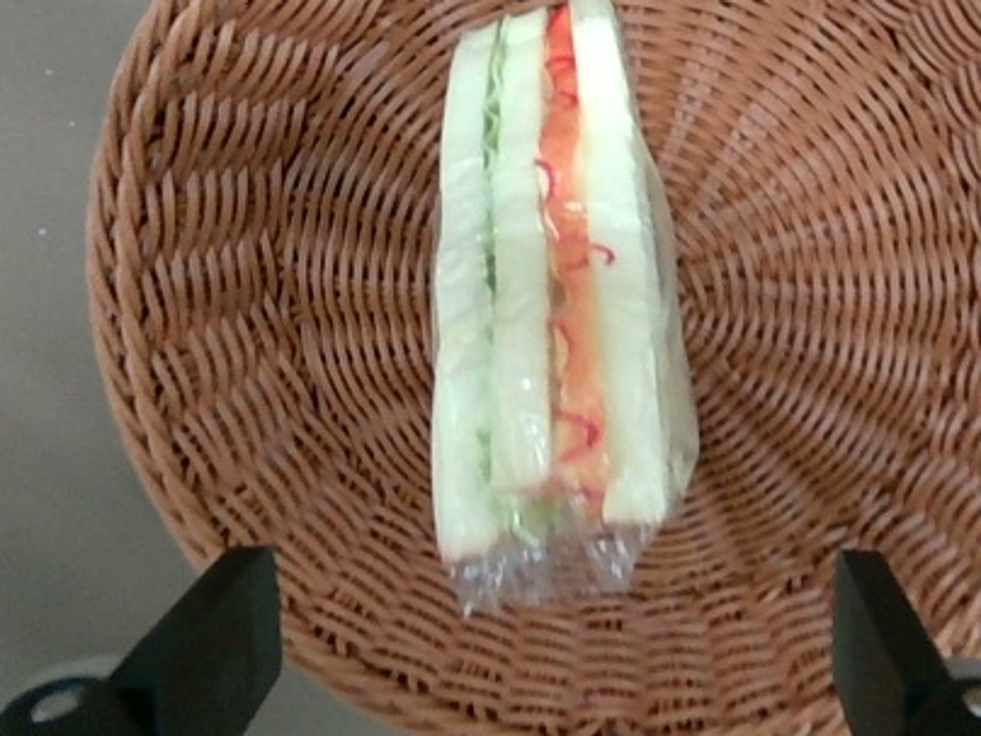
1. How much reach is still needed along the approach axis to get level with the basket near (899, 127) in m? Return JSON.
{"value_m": 0.133}
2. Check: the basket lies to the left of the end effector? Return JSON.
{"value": false}
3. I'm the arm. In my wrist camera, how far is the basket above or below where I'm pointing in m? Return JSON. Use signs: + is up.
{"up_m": 0.072}
